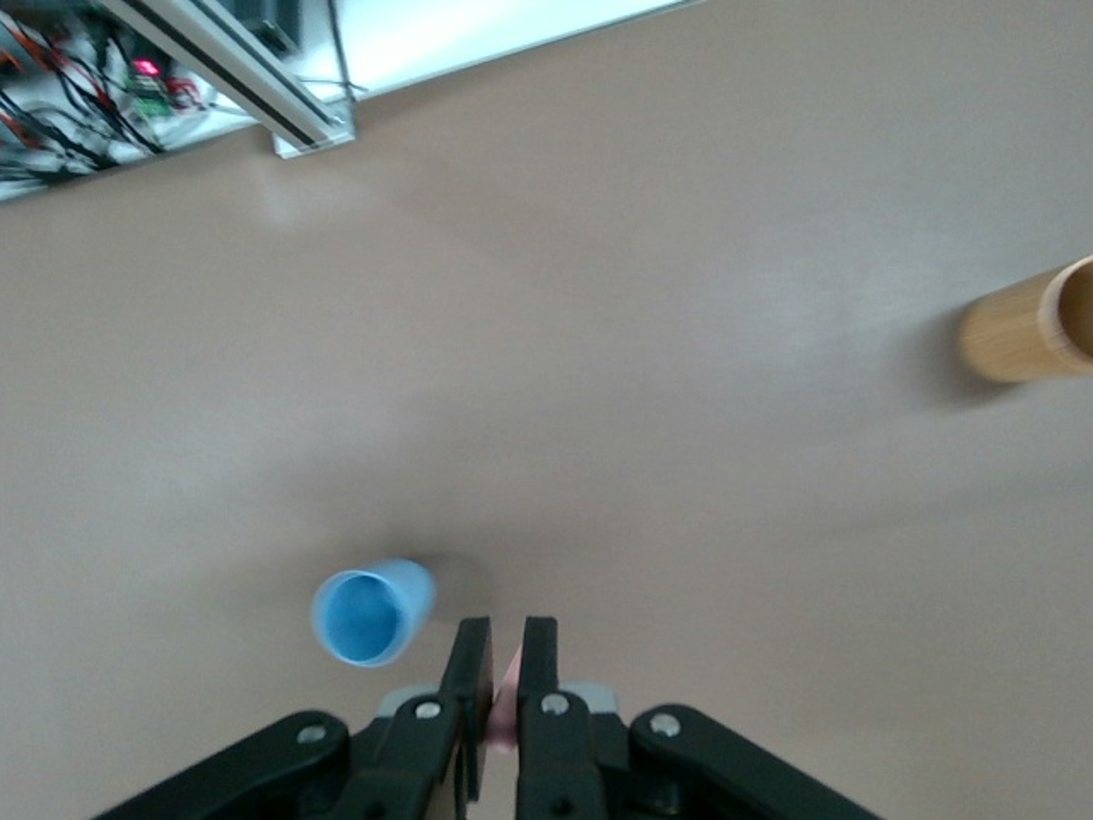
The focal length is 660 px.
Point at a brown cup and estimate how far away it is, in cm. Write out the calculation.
Pixel: (1027, 332)
Opposite edges: (1026, 281), (1026, 380)
Apparent span = 380 - 281 = 99 px
True span ≈ 7.5 cm
Distance = focal length × true span / apparent span = 660 × 7.5 / 99 = 50.0 cm
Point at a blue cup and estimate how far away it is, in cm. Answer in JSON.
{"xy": [369, 610], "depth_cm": 60.3}
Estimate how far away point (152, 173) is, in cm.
68.3
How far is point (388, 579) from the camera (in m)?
0.54
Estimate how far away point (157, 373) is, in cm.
68.3
